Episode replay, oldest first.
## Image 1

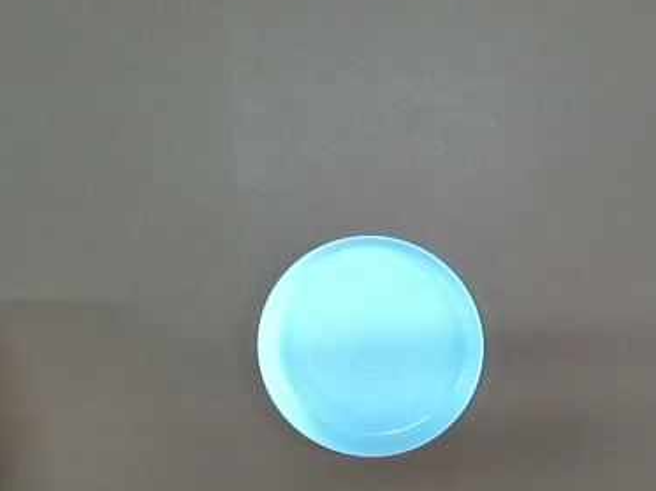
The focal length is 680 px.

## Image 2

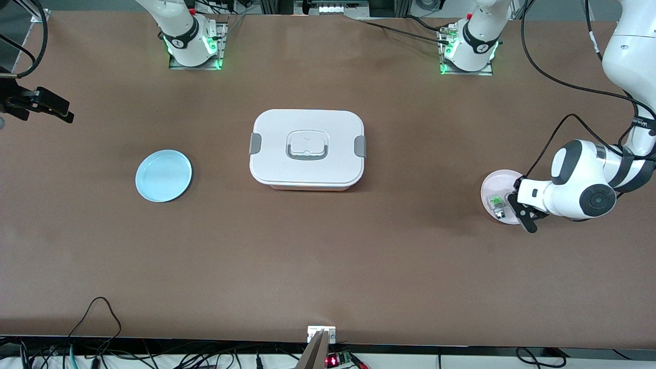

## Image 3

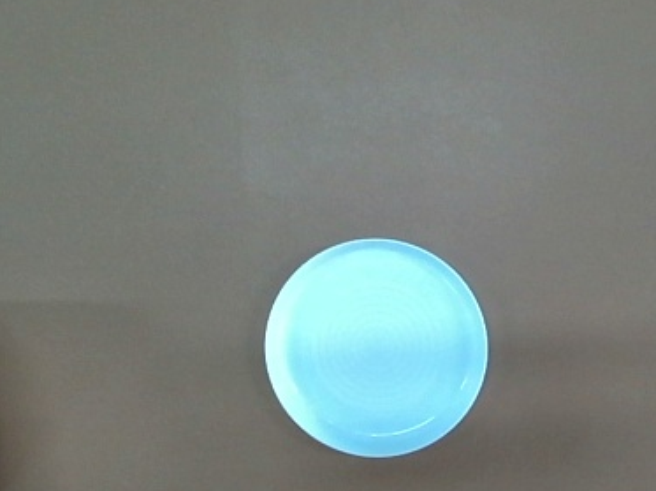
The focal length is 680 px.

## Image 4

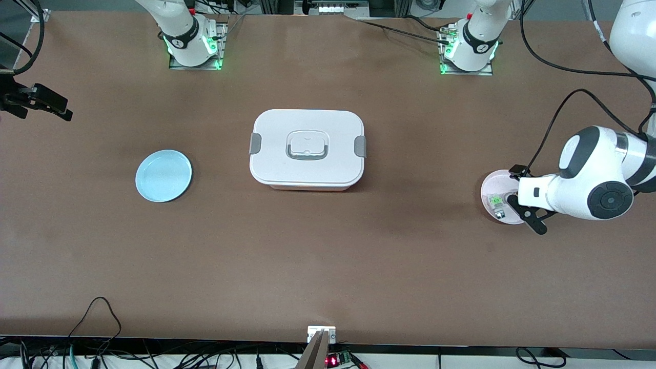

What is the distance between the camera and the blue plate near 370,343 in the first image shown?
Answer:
573 mm, roughly.
